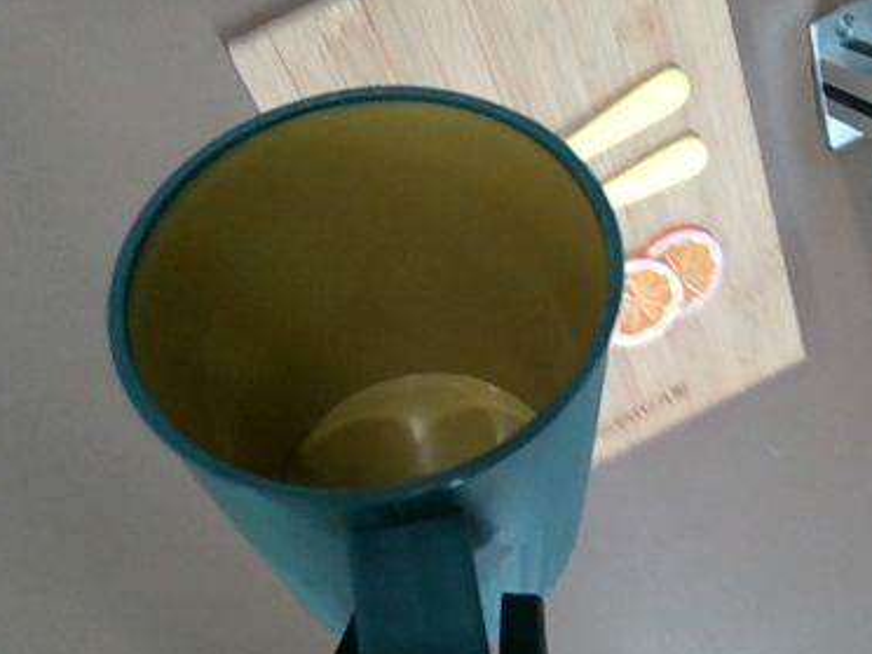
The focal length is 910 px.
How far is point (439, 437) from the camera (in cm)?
21.5
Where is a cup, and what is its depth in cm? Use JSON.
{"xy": [369, 291], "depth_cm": 19.6}
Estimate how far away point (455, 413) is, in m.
0.22
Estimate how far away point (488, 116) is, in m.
0.16
